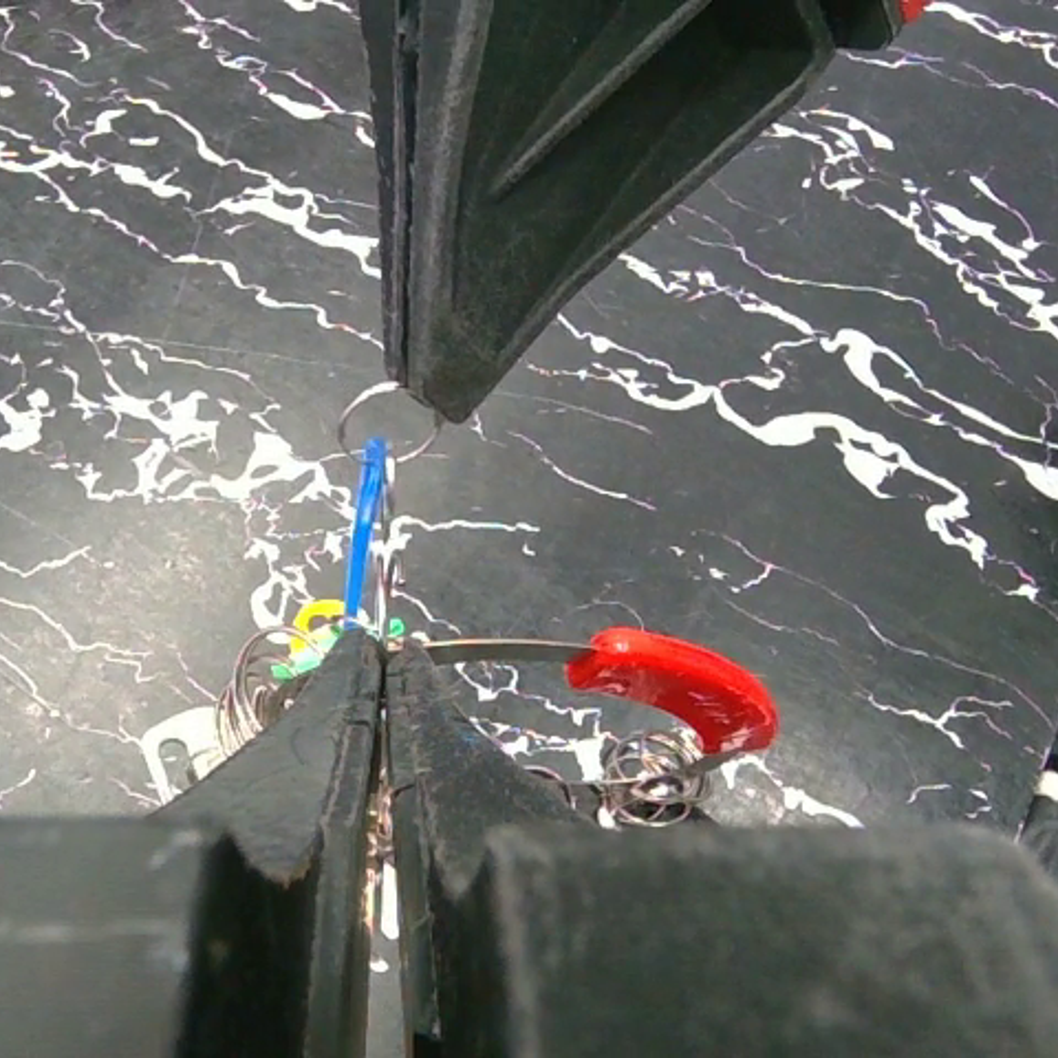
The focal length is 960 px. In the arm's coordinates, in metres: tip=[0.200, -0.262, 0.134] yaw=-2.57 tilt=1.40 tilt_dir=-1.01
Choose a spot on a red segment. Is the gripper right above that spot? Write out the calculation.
Red segment: at (644, 666)
Where the gripper would land: (371, 831)
Error right in the picture ≈ 0.046 m
Error up in the picture ≈ 0.003 m
Picture right, in the arm's axes = (cos(yaw), sin(yaw)) = (cos(-2.57), sin(-2.57)) = (-0.841, -0.541)
Picture up, in the arm's axes = (-sin(yaw), cos(yaw)) = (0.541, -0.841)
Move = error right × picture right + error up × picture up = 0.046 × (-0.841, -0.541) + 0.003 × (0.541, -0.841) = (-0.037, -0.027) m
Target = tip + move = (0.200, -0.262) + (-0.037, -0.027) = (0.163, -0.289) m
Distance to move = √((-0.037)² + (-0.027)²) = 0.046 m
Lined up (within 0.02 m)? 0.046 ≥ 0.02, so no
